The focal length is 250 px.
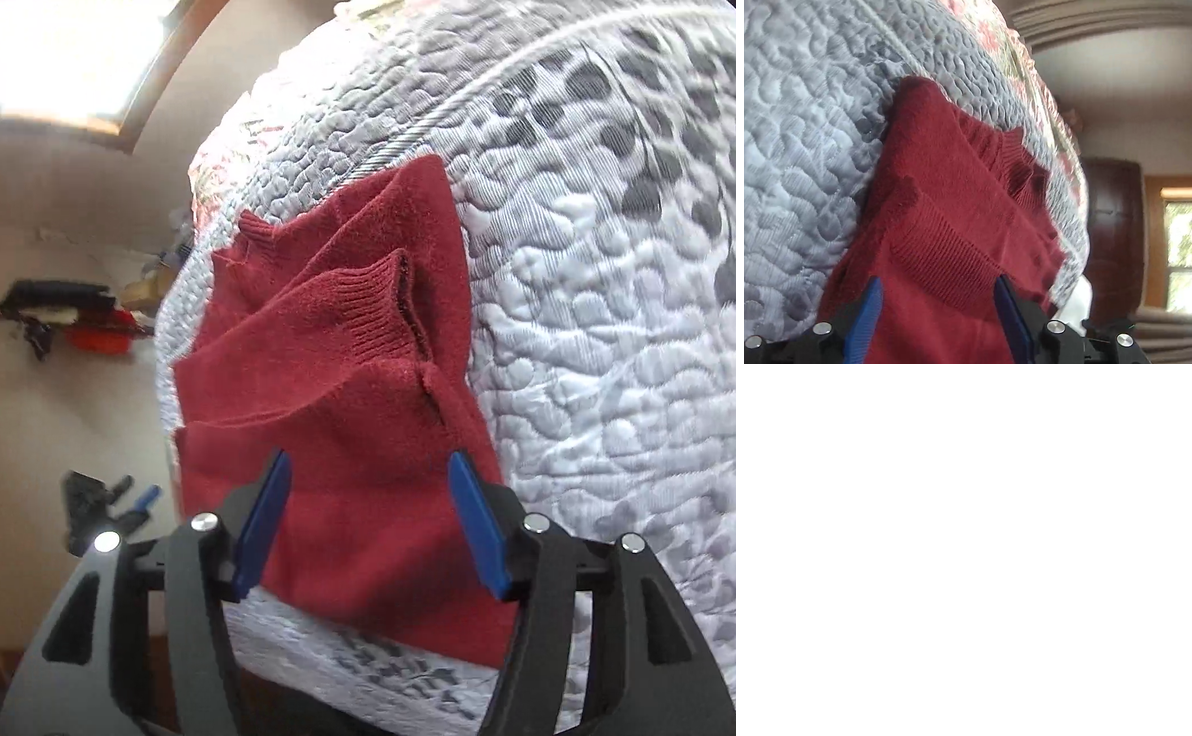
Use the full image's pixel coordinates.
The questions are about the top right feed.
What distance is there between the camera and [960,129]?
0.976ft

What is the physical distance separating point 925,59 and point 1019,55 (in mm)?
999

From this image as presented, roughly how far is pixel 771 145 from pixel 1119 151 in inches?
88.09

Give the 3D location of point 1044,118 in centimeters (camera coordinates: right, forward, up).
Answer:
(41.4, 126.0, 34.3)

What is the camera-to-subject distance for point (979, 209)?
318 millimetres

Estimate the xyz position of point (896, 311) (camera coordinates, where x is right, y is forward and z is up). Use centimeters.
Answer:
(-6.2, 19.2, -11.5)

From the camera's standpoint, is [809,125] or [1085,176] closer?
[809,125]

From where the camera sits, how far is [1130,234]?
4.555ft

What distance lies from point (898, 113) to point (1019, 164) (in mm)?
235

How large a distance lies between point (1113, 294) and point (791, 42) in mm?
1690

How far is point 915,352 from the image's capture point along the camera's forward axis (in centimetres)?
20.0

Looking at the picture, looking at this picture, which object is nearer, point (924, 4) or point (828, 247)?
point (828, 247)

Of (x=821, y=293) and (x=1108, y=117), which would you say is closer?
(x=821, y=293)

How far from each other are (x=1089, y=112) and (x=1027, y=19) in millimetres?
1050

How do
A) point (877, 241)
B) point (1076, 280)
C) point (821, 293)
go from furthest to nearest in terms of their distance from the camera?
point (1076, 280) > point (877, 241) > point (821, 293)

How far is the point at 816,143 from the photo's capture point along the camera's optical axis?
157 mm

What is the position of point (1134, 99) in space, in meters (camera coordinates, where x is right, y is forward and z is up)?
(1.438, 1.699, 0.749)

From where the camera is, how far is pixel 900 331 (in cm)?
19.1

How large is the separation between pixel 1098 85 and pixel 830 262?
6.994 feet

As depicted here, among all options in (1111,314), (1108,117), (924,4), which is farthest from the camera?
(1108,117)

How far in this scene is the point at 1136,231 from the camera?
138.4cm

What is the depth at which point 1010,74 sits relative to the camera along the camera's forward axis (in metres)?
1.013

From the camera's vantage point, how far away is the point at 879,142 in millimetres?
215
